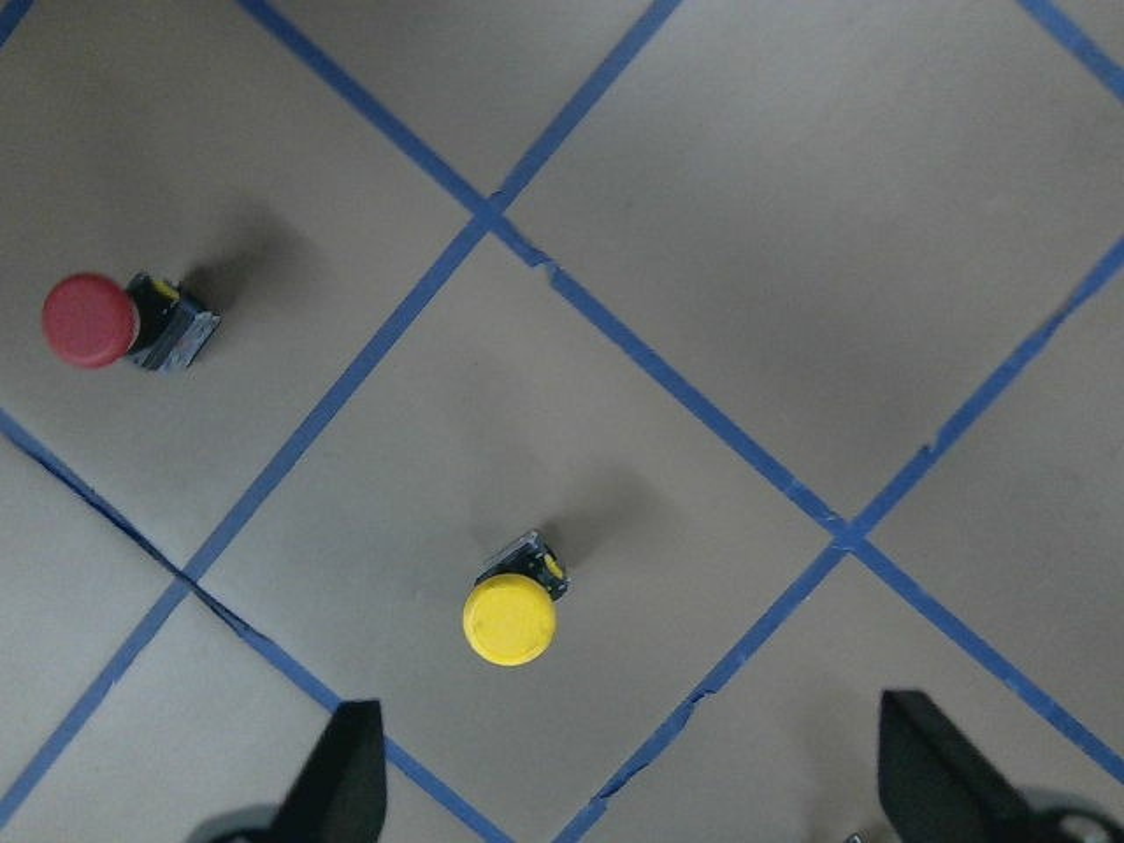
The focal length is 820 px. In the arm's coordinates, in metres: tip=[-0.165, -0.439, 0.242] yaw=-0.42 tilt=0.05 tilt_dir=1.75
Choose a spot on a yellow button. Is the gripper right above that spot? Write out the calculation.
Yellow button: at (510, 610)
Where the gripper would land: (605, 501)
Gap right in the image ≈ -0.042 m
Gap up in the image ≈ -0.032 m
Image right, in the arm's axes = (cos(yaw), sin(yaw)) = (cos(-0.42), sin(-0.42)) = (0.913, -0.408)
Image up, in the arm's axes = (-sin(yaw), cos(yaw)) = (0.408, 0.913)
Move = gap right × image right + gap up × image up = -0.042 × (0.913, -0.408) + (-0.032) × (0.408, 0.913) = (-0.051, -0.012) m
Target = tip + move = (-0.165, -0.439) + (-0.051, -0.012) = (-0.216, -0.451) m
Length of the move = √((-0.051)² + (-0.012)²) = 0.052 m
Lined up (within 0.02 m)? 0.052 ≥ 0.02, so no
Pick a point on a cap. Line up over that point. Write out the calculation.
Cap: at (92, 324)
Where the gripper would land: (605, 501)
Gap right in the image ≈ -0.209 m
Gap up in the image ≈ 0.091 m
Image right, in the arm's axes = (cos(yaw), sin(yaw)) = (cos(-0.42), sin(-0.42)) = (0.913, -0.408)
Image up, in the arm's axes = (-sin(yaw), cos(yaw)) = (0.408, 0.913)
Move = gap right × image right + gap up × image up = -0.209 × (0.913, -0.408) + 0.091 × (0.408, 0.913) = (-0.154, 0.168) m
Target = tip + move = (-0.165, -0.439) + (-0.154, 0.168) = (-0.319, -0.271) m
Length of the move = √((-0.154)² + 0.168²) = 0.228 m
Lined up before the move (within 0.02 m)? 0.228 ≥ 0.02, so no
